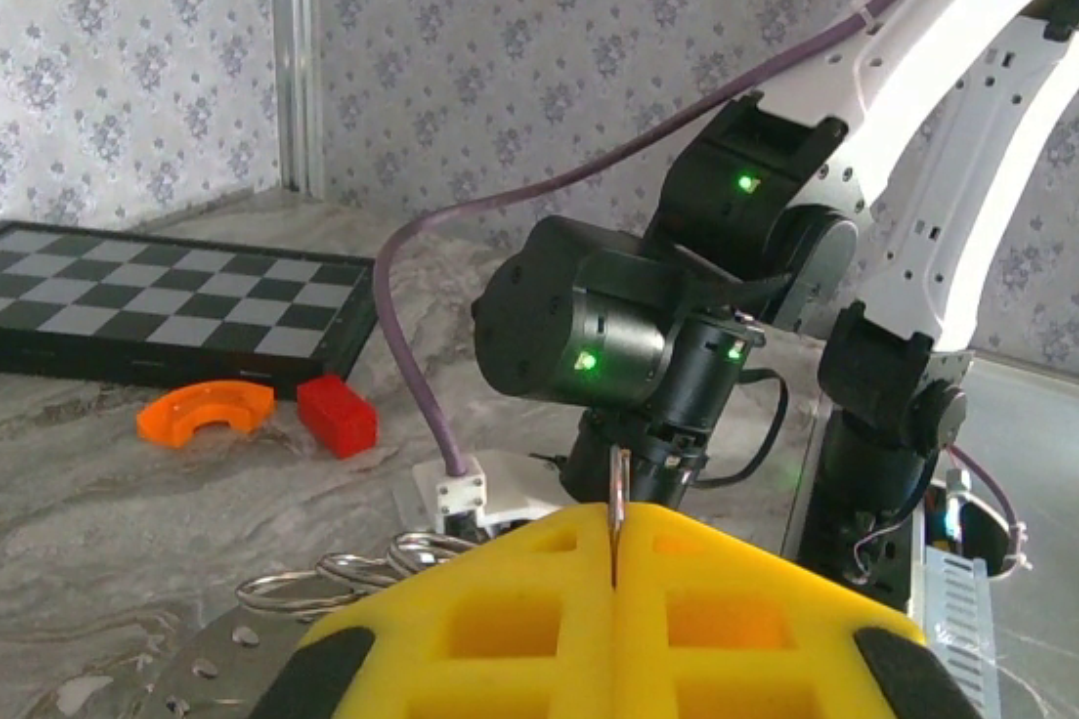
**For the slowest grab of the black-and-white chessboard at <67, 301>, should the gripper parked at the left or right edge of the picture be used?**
Right

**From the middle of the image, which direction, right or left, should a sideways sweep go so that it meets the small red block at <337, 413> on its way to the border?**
Left

